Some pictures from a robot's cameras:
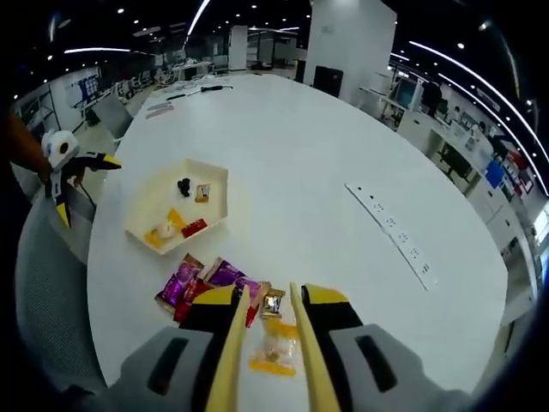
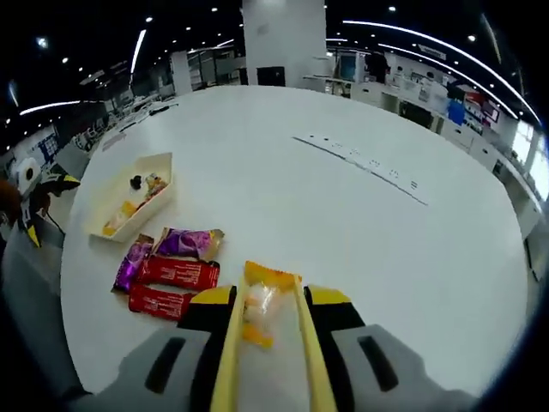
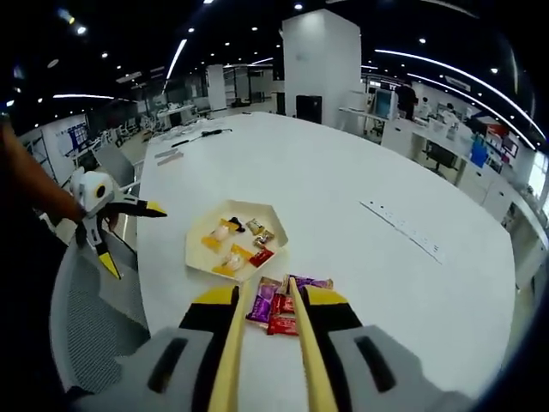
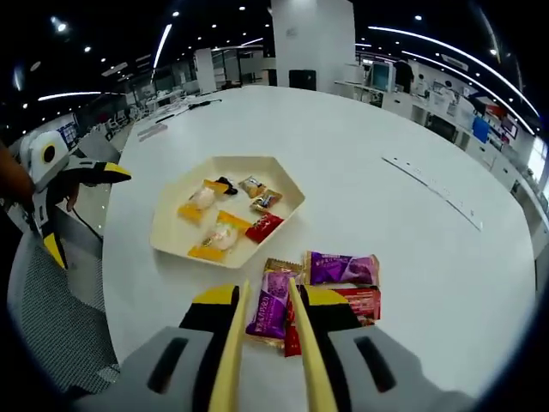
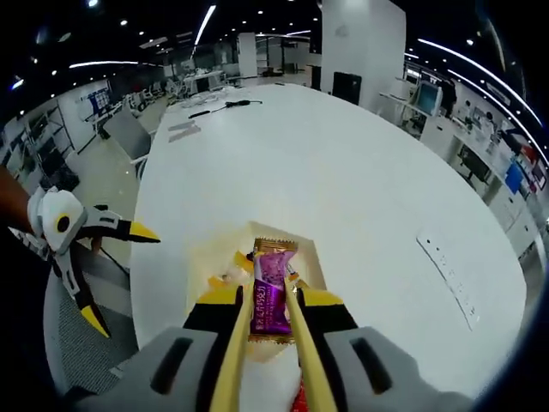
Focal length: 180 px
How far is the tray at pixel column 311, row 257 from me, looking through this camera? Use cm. 26.8
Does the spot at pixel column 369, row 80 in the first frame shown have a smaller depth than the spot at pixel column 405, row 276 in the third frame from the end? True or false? False
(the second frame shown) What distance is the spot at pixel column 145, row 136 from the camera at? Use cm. 51.3
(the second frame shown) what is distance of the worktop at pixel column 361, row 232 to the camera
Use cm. 18.9
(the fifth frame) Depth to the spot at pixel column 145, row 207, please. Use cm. 37.8
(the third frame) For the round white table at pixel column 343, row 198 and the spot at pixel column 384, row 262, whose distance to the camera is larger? round white table at pixel column 343, row 198
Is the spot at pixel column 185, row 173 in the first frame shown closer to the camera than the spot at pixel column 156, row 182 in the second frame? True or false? False
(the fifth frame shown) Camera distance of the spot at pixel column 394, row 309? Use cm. 21.3
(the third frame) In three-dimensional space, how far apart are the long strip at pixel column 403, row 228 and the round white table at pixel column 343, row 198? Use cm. 19.3
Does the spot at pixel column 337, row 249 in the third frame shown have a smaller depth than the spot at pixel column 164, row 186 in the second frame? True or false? False
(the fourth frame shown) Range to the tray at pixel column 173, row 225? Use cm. 22.3
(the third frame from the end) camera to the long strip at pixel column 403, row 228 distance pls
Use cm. 37.4
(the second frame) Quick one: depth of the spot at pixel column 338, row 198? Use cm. 22.9
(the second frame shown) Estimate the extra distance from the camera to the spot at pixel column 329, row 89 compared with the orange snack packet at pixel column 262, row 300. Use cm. 245.4
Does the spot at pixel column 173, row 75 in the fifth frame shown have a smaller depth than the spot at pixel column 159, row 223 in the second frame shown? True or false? False
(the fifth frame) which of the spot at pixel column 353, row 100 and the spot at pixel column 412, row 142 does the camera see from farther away spot at pixel column 353, row 100
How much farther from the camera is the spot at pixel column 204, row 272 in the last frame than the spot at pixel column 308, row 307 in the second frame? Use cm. 18.5
